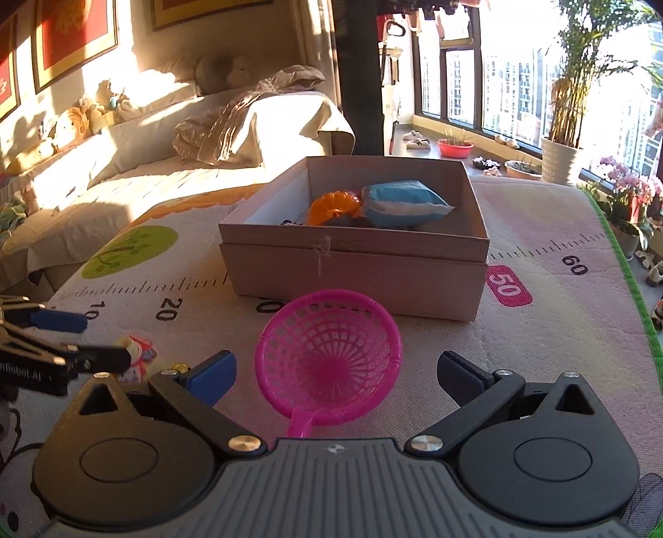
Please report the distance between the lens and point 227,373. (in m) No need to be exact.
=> Roughly 0.11 metres from the viewpoint.
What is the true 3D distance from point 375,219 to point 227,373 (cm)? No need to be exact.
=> Around 20 centimetres.
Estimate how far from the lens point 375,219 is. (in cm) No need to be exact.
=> About 27 centimetres from the camera.
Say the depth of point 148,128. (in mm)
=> Maybe 1207 millimetres.
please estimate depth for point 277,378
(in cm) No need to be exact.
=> It's 16 centimetres away.
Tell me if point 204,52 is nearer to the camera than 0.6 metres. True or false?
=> False.
